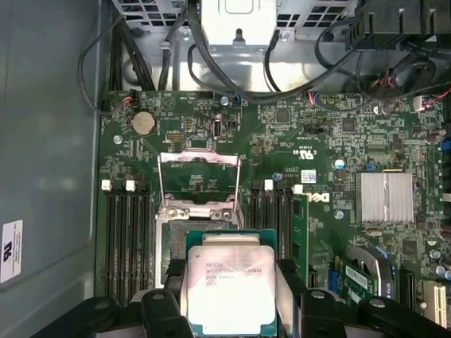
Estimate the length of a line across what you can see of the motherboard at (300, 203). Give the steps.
True size: about 29.4 cm
Endpoints: (98, 189), (443, 213)
Size in pixels = sqrt((443 - 98)^2 + (213 - 189)^2) = 346 px
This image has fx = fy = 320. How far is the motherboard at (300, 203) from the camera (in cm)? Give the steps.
Distance = focal length * true size / size in pixels = 320 * 29.4 / 346 = 27.2 cm
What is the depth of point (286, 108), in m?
0.280
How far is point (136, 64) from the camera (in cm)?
29.3
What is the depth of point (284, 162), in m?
0.276
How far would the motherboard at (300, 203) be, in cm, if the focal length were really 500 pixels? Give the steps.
Distance = focal length * true size / size in pixels = 500 * 29.4 / 346 = 42.5 cm
